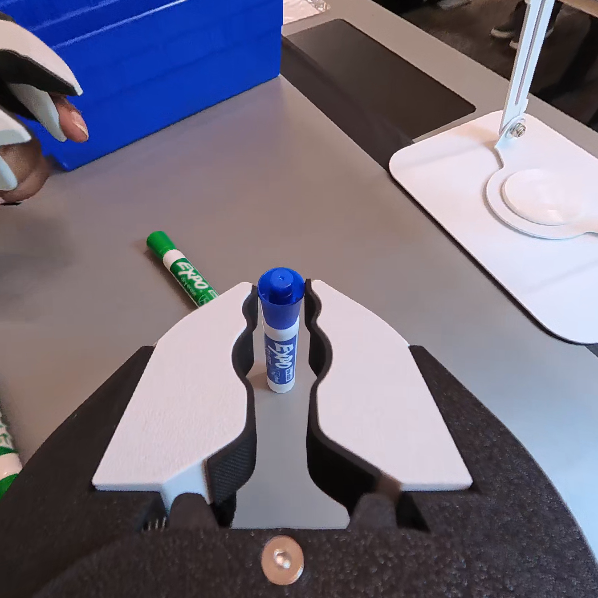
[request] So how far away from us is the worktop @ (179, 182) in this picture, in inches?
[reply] ~13.5 in
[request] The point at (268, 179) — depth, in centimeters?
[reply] ~34.3 cm
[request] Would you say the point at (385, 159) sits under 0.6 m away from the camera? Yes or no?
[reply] Yes
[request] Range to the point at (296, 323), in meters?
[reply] ~0.159 m
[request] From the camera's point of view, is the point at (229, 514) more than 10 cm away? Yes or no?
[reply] Yes
